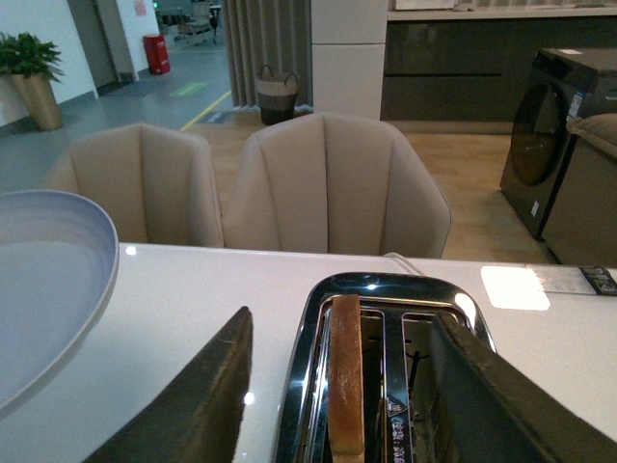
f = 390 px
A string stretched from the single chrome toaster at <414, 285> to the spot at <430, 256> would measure 52.5 centimetres.
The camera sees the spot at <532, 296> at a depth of 61.1 centimetres.
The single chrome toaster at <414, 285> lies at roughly 34.8 centimetres from the camera.
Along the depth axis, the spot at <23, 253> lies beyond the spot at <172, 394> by 21.3 centimetres.
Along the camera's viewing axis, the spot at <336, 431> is 20.2 centimetres out.
